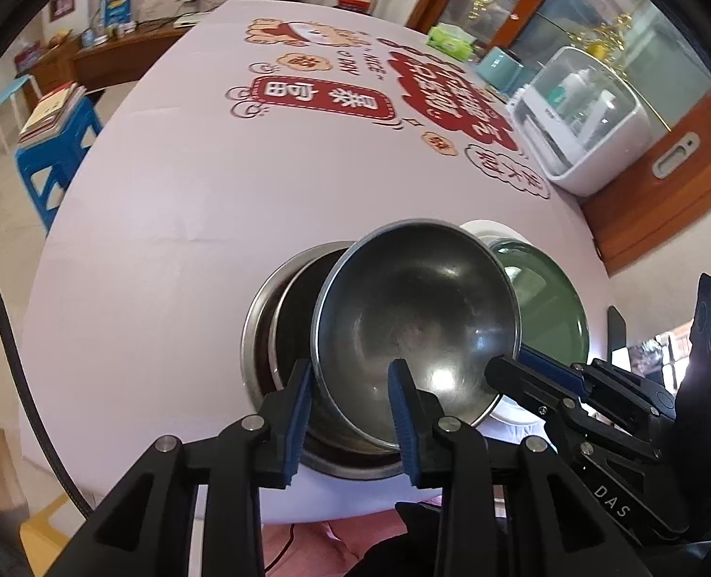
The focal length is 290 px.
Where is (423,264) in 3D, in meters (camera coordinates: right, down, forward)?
(0.037, -0.013, 0.156)

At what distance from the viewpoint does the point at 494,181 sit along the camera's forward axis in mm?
396

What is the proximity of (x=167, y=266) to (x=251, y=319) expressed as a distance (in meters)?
0.11

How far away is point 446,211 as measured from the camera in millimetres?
325

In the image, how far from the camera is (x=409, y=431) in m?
0.08

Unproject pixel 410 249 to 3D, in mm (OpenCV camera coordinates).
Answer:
(28, -20, 150)

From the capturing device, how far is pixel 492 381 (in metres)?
0.14

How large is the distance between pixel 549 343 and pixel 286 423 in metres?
0.29

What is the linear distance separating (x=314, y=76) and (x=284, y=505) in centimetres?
53.1

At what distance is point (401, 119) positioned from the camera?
38.0 cm

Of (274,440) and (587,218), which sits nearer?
(274,440)

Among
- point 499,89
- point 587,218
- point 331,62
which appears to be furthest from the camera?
point 499,89

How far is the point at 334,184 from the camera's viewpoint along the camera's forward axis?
285 millimetres

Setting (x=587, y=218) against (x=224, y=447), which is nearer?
(x=224, y=447)

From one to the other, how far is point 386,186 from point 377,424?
253mm

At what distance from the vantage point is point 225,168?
0.25 meters

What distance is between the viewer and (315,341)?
4.70 inches

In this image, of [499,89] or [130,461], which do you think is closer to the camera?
[130,461]

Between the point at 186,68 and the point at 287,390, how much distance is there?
0.50 m

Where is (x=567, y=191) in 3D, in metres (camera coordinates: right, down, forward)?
(0.483, -0.223, 0.514)

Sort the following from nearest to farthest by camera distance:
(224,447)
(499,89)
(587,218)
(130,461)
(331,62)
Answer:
(224,447) → (130,461) → (331,62) → (587,218) → (499,89)

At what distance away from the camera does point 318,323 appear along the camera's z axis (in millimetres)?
122

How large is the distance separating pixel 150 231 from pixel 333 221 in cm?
16.8
